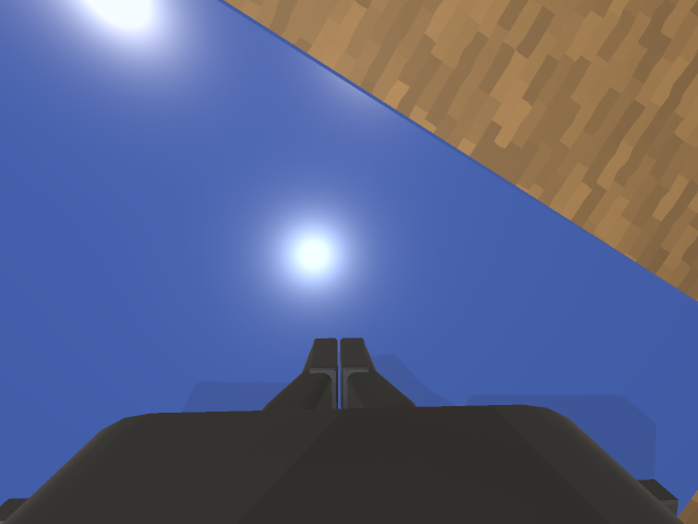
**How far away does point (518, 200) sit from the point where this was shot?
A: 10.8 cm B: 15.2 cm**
B

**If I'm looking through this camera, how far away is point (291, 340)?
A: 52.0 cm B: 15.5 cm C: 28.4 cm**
B

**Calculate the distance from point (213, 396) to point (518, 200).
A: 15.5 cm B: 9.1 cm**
A

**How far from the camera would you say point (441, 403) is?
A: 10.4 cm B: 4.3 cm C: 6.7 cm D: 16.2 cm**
D

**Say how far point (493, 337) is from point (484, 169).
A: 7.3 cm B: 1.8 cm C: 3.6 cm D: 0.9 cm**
A

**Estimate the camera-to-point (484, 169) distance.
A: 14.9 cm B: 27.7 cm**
A

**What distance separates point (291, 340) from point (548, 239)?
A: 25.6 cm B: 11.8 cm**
B

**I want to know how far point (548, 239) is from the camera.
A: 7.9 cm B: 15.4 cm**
B

